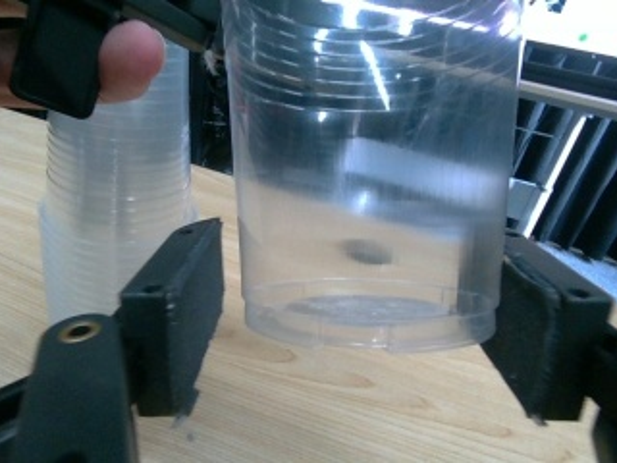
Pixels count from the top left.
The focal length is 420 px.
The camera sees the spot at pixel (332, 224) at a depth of 77 mm.
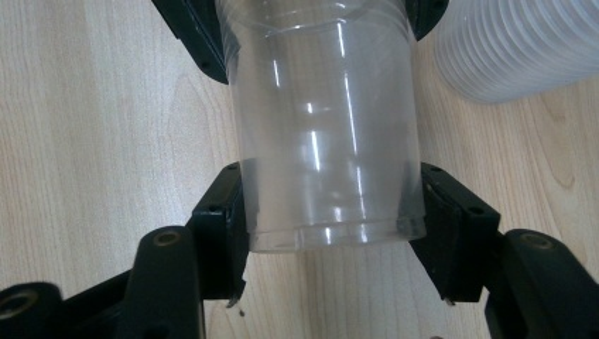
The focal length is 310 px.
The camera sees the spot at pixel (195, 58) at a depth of 85 mm.
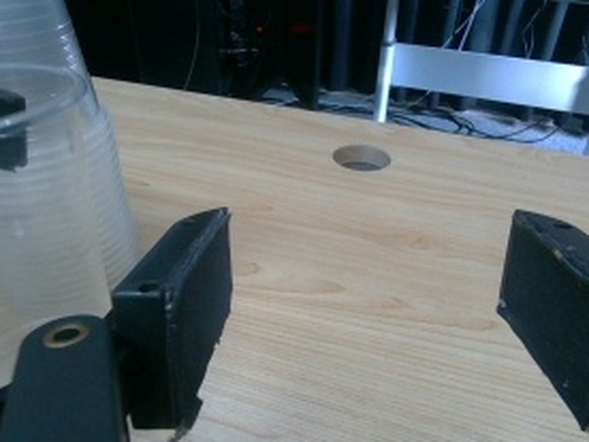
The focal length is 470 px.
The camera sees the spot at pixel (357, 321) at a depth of 241 mm.
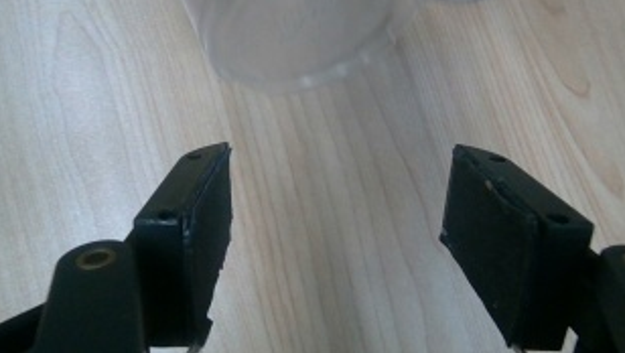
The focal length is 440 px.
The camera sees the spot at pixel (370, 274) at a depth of 196 mm.
